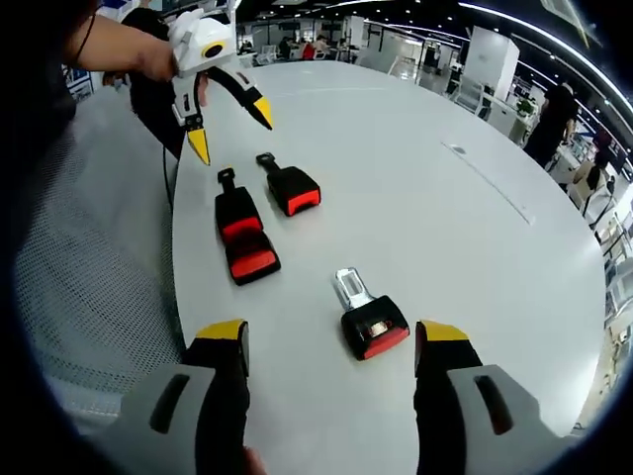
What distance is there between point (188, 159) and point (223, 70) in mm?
244

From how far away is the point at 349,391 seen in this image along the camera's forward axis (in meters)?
0.148

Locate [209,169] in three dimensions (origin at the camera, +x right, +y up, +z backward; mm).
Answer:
(-210, 124, -331)

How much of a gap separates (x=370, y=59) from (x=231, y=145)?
2.368 m

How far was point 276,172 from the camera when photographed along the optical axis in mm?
281

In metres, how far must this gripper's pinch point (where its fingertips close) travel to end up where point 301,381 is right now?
0.074

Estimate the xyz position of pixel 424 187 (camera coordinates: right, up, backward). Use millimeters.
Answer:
(176, 86, -327)

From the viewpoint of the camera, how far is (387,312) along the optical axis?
6.70 inches

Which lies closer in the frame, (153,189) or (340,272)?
(340,272)

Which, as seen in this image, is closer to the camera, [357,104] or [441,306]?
[441,306]

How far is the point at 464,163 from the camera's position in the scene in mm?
414

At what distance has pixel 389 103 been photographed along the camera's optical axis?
1.986 feet

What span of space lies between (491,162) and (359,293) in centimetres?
58.3

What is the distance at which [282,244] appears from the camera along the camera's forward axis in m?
0.240

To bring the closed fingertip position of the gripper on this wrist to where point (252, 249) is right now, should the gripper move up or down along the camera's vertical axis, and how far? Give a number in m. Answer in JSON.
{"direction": "up", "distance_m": 0.049}

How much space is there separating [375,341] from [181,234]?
10.60 inches

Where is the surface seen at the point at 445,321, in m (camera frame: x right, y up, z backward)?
(0.135, -0.093, -0.189)

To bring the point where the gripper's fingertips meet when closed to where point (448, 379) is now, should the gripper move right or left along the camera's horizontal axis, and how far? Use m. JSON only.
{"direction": "right", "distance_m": 0.039}

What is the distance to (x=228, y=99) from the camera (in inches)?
24.89

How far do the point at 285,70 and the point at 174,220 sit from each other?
116.6 centimetres

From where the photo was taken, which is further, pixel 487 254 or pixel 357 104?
pixel 357 104

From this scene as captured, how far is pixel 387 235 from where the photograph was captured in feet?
0.843

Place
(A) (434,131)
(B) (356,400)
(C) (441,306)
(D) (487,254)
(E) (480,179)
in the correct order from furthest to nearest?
(A) (434,131), (E) (480,179), (D) (487,254), (C) (441,306), (B) (356,400)

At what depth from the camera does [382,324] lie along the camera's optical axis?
0.163 meters

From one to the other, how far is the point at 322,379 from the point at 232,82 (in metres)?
0.341

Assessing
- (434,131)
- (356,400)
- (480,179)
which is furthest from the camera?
(434,131)

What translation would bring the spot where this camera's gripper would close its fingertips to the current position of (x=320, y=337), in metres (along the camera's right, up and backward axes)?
(-0.006, -0.032, -0.053)
